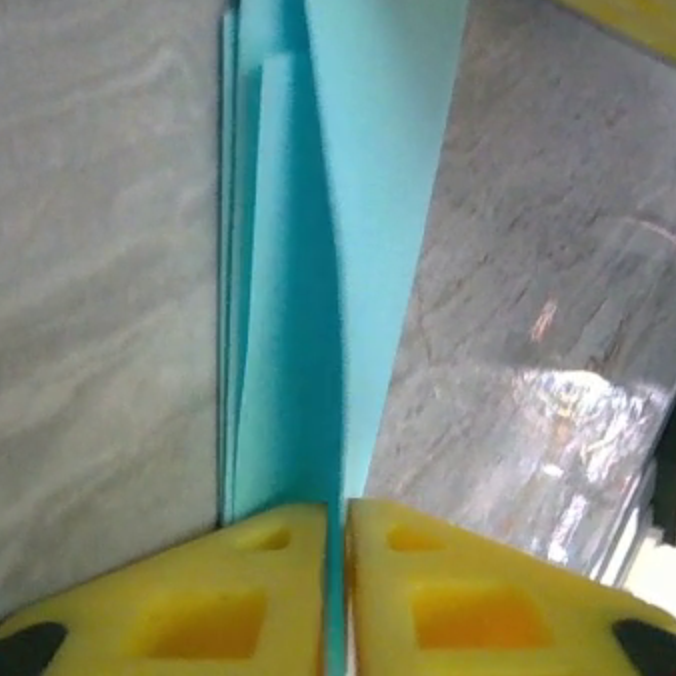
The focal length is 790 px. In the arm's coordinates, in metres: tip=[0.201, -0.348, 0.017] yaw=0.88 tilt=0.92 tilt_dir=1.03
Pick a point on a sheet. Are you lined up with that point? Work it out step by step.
Sheet: pixel (363, 169)
Where the gripper would land, going straight down: (289, 522)
Error right in the image ≈ 0.010 m
Error up in the image ≈ 0.042 m
Image right, in the arm's axes = (cos(yaw), sin(yaw)) = (cos(0.88), sin(0.88)) = (0.637, 0.771)
Image up, in the arm's axes = (-sin(yaw), cos(yaw)) = (-0.771, 0.637)
Move = error right × image right + error up × image up = 0.010 × (0.637, 0.771) + 0.042 × (-0.771, 0.637) = (-0.026, 0.034) m
New position = tip + move = (0.201, -0.348) + (-0.026, 0.034) = (0.175, -0.314) m
Length of the move = √((-0.026)² + 0.034²) = 0.043 m
Lined up (within 0.02 m)? 0.043 ≥ 0.02, so no
